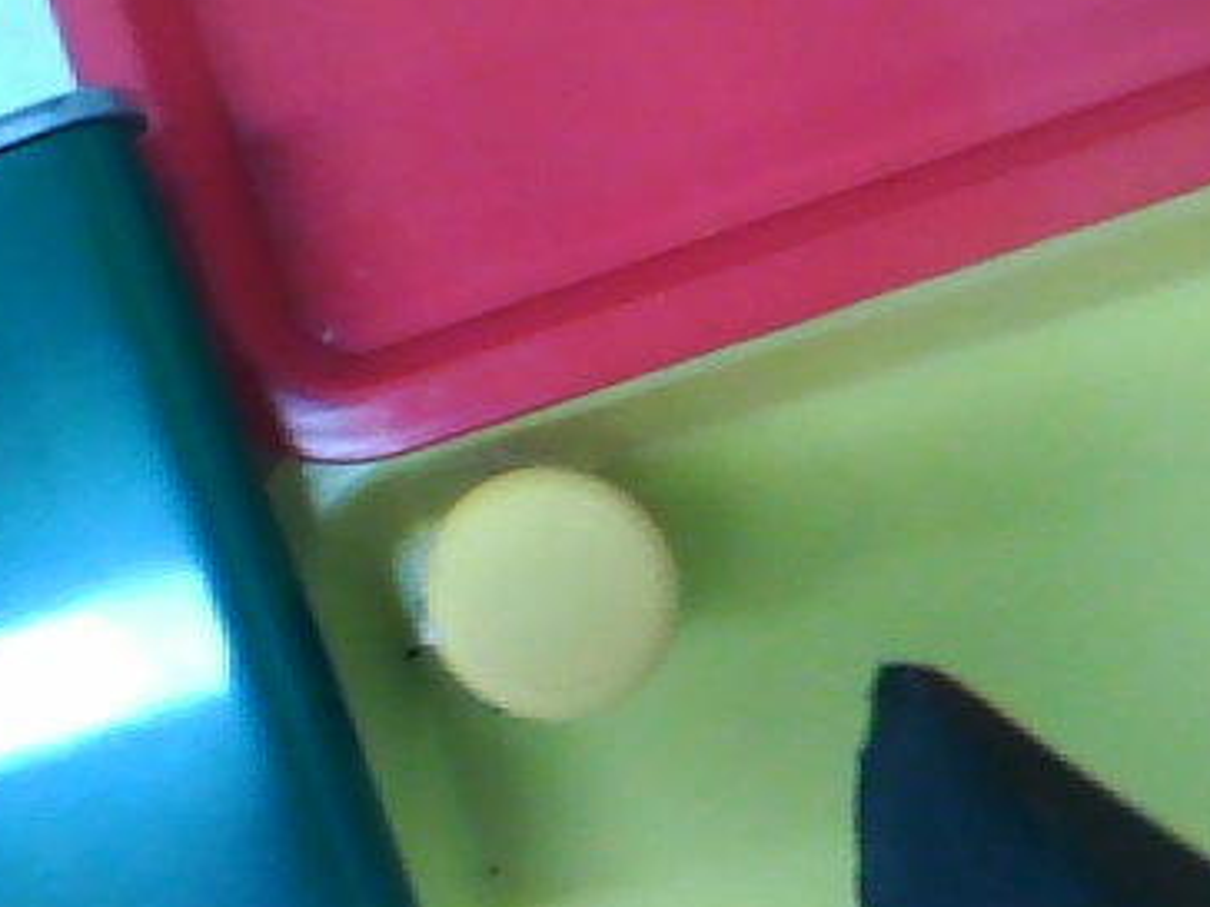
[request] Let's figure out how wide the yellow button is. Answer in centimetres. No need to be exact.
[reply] 4 cm
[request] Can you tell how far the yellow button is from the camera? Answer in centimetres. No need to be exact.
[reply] 24 cm
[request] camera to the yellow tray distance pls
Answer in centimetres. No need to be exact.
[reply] 31 cm
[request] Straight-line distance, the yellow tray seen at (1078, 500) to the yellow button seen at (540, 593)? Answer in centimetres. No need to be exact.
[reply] 13 cm
